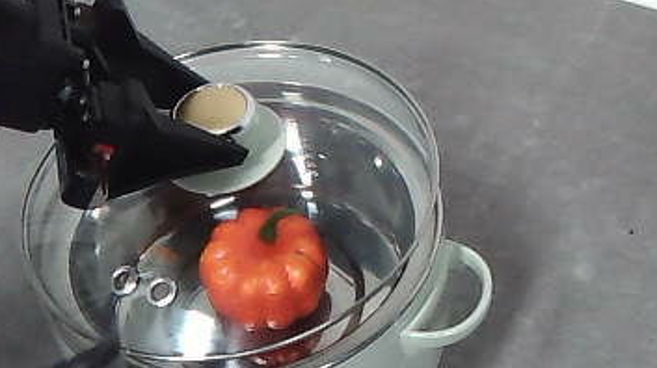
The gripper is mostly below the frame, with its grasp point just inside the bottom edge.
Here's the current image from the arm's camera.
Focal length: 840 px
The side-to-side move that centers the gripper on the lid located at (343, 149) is 5.2 cm left.
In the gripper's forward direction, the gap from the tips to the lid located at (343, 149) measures 42.0 cm.
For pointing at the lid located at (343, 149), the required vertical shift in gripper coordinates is down.
